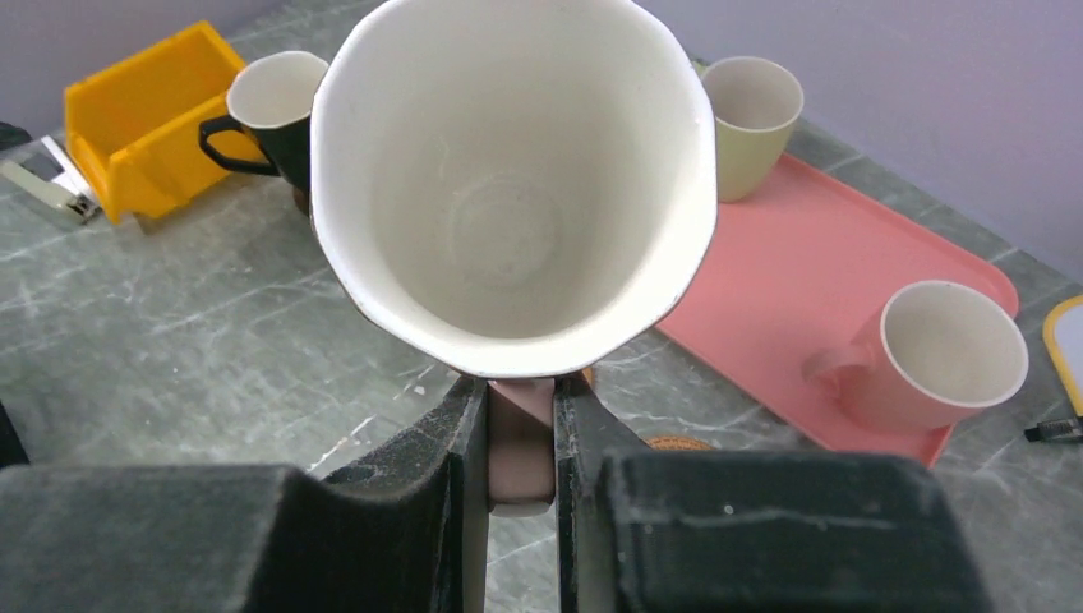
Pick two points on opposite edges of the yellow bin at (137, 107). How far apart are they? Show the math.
Actual size ≈ 13.9 cm
Edges: (130, 56), (198, 192)
Size in the image = √((198 − 130)² + (192 − 56)²) = 152 px
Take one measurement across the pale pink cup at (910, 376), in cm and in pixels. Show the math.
Actual size ≈ 11.3 cm
Edges: (854, 419), (1001, 308)
Size in the image = √((1001 − 854)² + (419 − 308)²) = 184 px
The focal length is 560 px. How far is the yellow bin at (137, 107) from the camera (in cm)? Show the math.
Distance from the camera = focal length × actual size / size in the image = 560 × 13.9 / 152 = 51.2 cm
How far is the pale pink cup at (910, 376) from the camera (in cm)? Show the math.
Distance from the camera = focal length × actual size / size in the image = 560 × 11.3 / 184 = 34.4 cm
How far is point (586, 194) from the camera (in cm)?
14.1
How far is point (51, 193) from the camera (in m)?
0.515
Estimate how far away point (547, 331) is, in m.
0.134
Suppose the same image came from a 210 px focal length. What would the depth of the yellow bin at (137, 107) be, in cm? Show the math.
Distance from the camera = focal length × actual size / size in the image = 210 × 13.9 / 152 = 19.2 cm
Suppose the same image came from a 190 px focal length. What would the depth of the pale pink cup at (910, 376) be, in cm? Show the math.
Distance from the camera = focal length × actual size / size in the image = 190 × 11.3 / 184 = 11.7 cm
